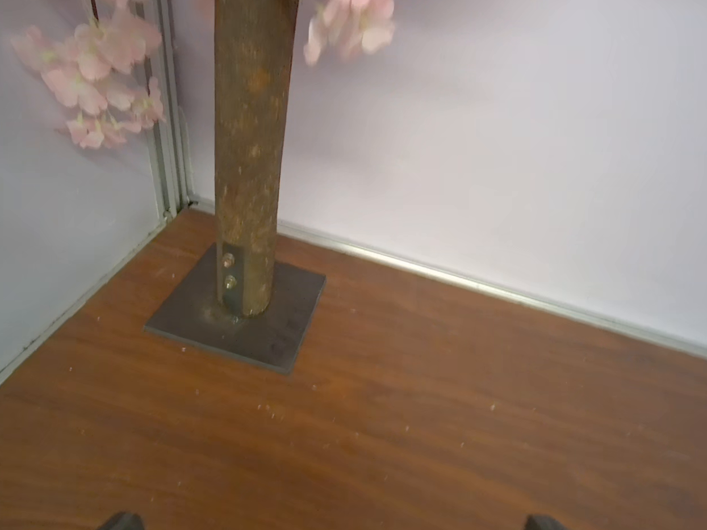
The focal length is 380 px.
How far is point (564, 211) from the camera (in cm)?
44.0
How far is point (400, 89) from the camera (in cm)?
41.0
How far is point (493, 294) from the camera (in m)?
0.48
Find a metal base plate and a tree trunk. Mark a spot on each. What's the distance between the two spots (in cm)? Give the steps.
Metal base plate: pixel (260, 340), depth ≈ 36.2 cm
Tree trunk: pixel (256, 6), depth ≈ 22.1 cm
Difference in the image plane ≈ 19.6 cm
Depth difference = 36.2 - 22.1 = 14.1 cm
Distance = √(difference in the image plane² + depth difference²) = √(19.6² + 14.1²) = 24.1 cm
